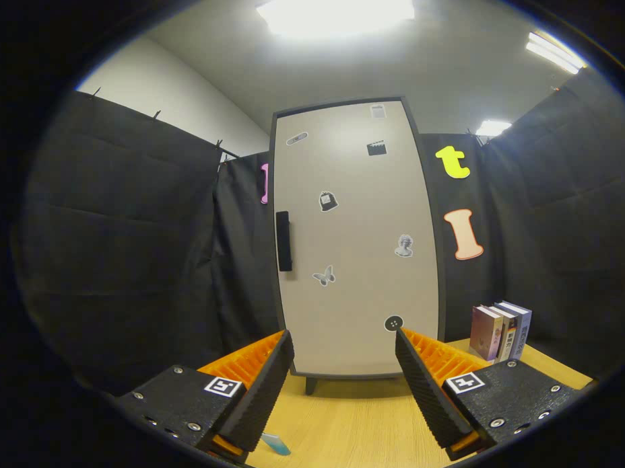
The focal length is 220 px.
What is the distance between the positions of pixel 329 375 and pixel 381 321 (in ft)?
0.70

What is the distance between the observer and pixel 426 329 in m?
0.38

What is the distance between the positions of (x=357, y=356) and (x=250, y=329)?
102.9 cm

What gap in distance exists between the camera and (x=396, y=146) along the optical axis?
436 mm

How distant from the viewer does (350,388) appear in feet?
1.64

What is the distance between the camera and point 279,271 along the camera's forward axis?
19.31 inches

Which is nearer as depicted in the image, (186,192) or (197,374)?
(197,374)

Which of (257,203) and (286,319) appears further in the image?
(257,203)

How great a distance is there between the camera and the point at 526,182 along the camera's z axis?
0.63 meters

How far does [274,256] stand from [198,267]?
970 mm

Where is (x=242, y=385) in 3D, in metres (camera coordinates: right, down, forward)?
(-0.035, 0.075, 0.071)

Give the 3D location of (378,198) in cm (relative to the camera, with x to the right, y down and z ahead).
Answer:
(13.5, -8.5, 43.9)

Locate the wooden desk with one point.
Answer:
(353, 418)

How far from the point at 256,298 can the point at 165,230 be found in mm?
723

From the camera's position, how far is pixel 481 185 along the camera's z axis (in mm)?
912

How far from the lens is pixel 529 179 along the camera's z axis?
0.60 m

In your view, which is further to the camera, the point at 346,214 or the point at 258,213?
the point at 258,213

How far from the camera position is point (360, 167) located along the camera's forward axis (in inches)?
18.06
